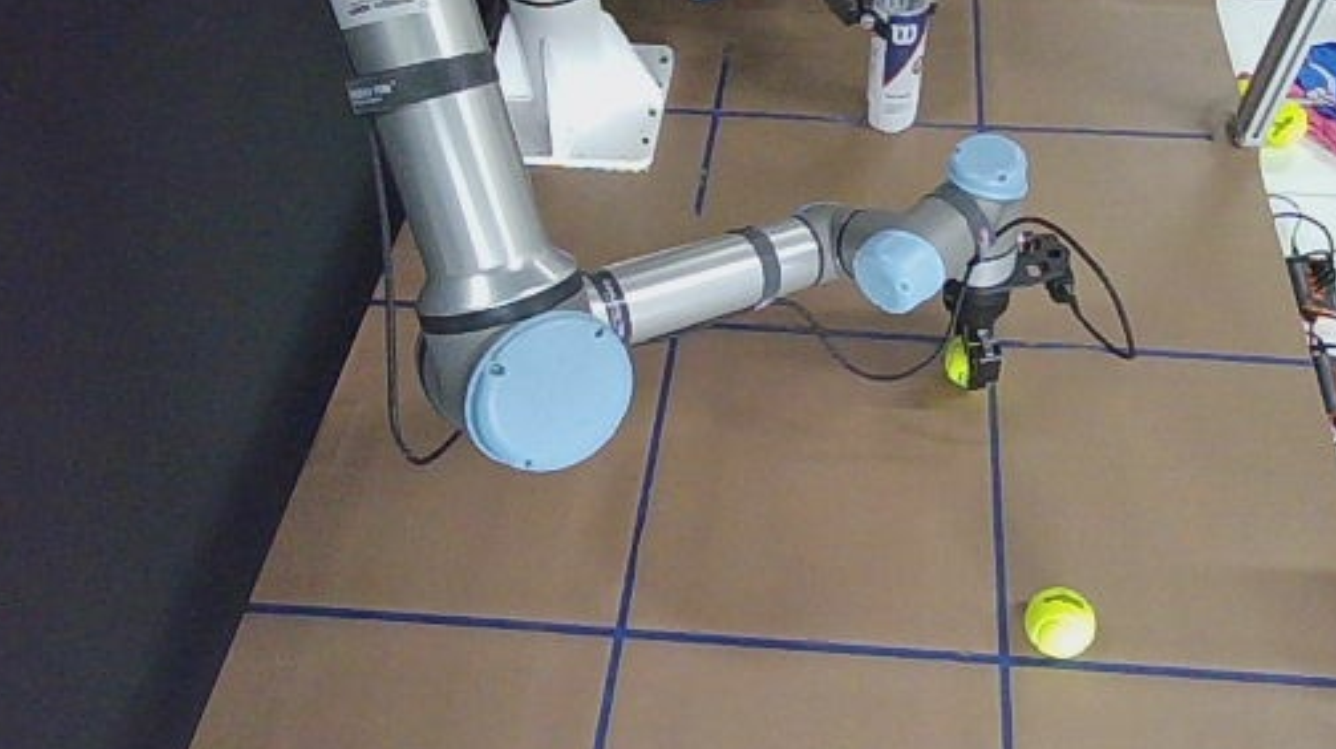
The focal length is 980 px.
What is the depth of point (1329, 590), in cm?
104.9
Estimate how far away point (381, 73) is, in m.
0.606
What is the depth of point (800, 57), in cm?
155.9
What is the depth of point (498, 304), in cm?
64.6
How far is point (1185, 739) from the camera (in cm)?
96.2
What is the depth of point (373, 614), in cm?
103.4
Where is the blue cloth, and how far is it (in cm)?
(1332, 67), 168.5 cm
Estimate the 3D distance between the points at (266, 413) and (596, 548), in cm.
49.7
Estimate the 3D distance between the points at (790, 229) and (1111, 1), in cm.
97.1
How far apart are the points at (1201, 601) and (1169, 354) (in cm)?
32.4
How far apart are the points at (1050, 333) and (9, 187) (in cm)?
105.8
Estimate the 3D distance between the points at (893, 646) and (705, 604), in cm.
20.3
